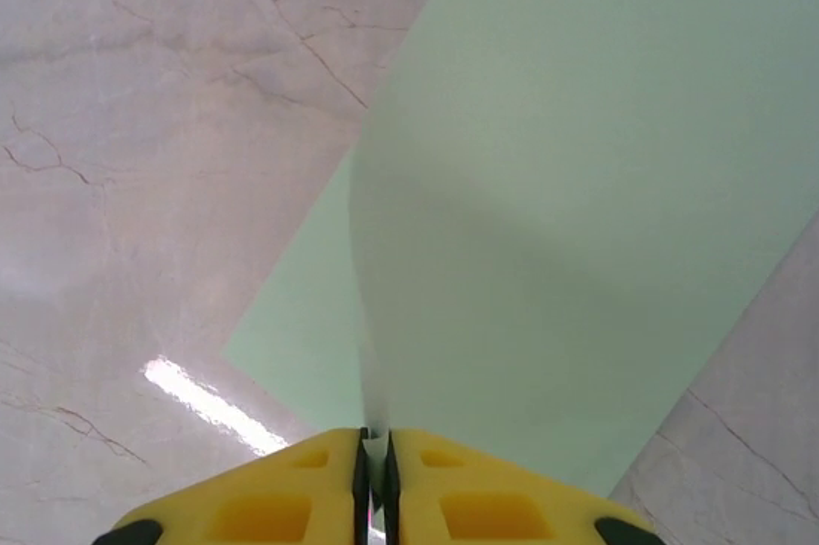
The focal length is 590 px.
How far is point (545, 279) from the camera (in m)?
0.137
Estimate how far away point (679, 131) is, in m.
0.132
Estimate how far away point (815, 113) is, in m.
0.126
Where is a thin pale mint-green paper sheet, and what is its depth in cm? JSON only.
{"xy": [606, 130], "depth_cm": 13.6}
